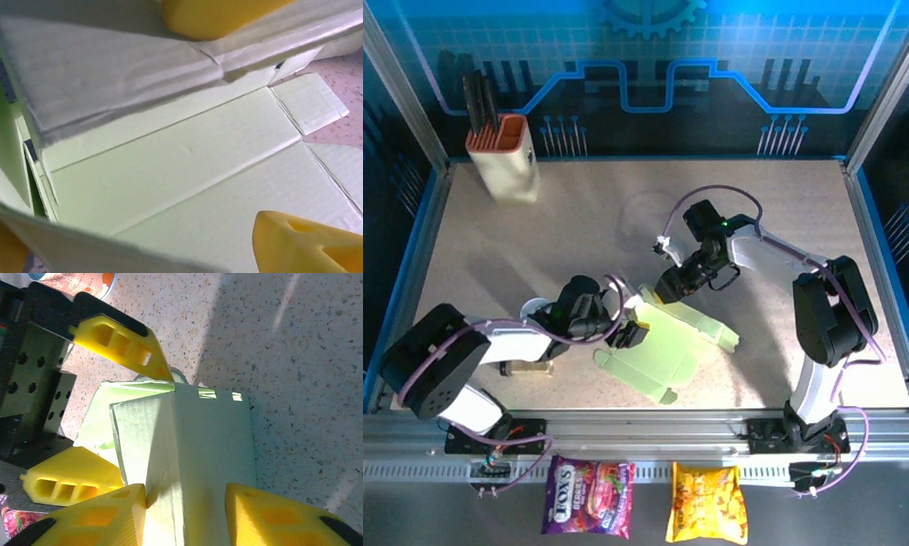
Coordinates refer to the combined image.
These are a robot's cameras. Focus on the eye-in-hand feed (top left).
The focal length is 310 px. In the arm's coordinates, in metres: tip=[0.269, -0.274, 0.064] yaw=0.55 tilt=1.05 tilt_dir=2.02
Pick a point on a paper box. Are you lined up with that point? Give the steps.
Paper box: pixel (184, 154)
Where the gripper would land if lowered straight down: (120, 253)
Error right in the image ≈ 0.032 m
Error up in the image ≈ 0.050 m
Image right, in the arm's axes = (cos(yaw), sin(yaw)) = (cos(0.55), sin(0.55)) = (0.853, 0.523)
Image up, in the arm's axes = (-sin(yaw), cos(yaw)) = (-0.523, 0.853)
Move = error right * image right + error up * image up = 0.032 * (0.853, 0.523) + 0.050 * (-0.523, 0.853) = (0.001, 0.059) m
New position = tip + move = (0.269, -0.274) + (0.001, 0.059) = (0.270, -0.215) m
Length of the move = sqrt(0.001^2 + 0.059^2) = 0.059 m
Lined up (within 0.02 m)? 0.059 >= 0.02, so no
